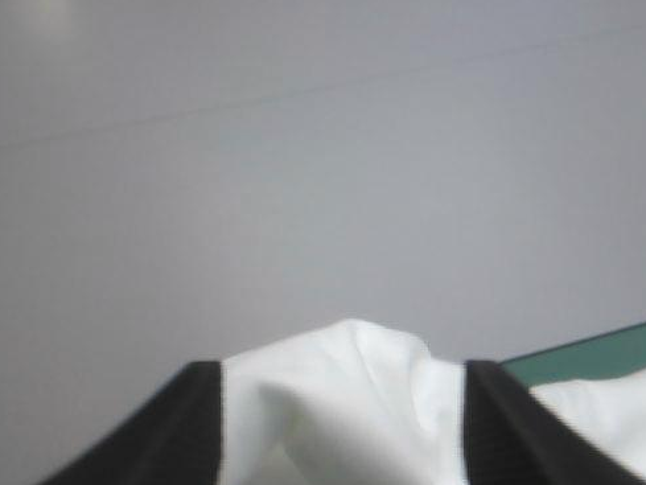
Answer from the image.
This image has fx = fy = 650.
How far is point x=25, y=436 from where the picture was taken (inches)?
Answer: about 13in
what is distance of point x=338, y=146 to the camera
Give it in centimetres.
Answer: about 50cm
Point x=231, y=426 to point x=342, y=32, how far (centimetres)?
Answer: about 45cm
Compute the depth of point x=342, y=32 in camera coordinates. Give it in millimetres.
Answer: about 614mm
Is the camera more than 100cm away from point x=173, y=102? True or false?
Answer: false
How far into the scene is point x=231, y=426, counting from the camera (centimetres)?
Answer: about 26cm
